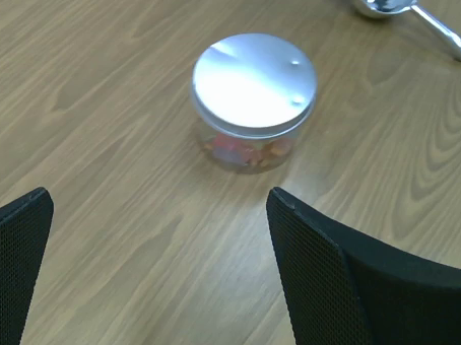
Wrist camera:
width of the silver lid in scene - 8.2 centimetres.
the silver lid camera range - 26.7 centimetres.
